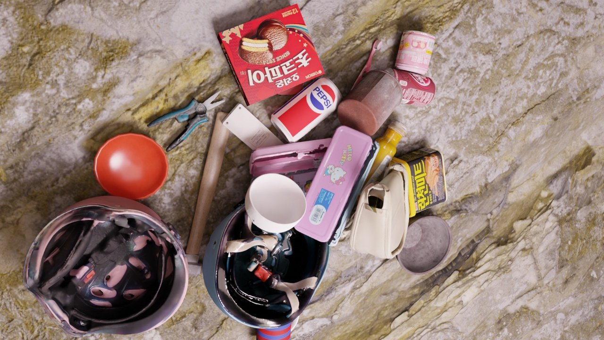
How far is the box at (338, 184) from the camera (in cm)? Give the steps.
Edge pixels: (356, 130), (308, 236)
Actual size: about 22.0 cm
Size in the image = sqrt((356 - 308)^2 + (236 - 130)^2) = 116 px
Focal length: about 430 px
Depth = focal length * actual size / size in the image = 430 * 22.0 / 116 = 81.6 cm
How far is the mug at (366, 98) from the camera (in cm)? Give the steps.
Edge pixels: (392, 76), (349, 127)
Actual size: about 13.1 cm
Size in the image = sqrt((392 - 349)^2 + (127 - 76)^2) = 67 px
Depth = focal length * actual size / size in the image = 430 * 13.1 / 67 = 84.1 cm
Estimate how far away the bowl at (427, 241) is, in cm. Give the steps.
Edge pixels: (423, 216), (423, 274)
Actual size: about 13.6 cm
Size in the image = 274 - 216 = 58 px
Depth = focal length * actual size / size in the image = 430 * 13.6 / 58 = 100.8 cm
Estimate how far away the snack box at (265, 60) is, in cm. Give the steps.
Edge pixels: (231, 69), (311, 37)
Actual size: about 15.6 cm
Size in the image = sqrt((311 - 231)^2 + (69 - 37)^2) = 86 px
Depth = focal length * actual size / size in the image = 430 * 15.6 / 86 = 78.0 cm
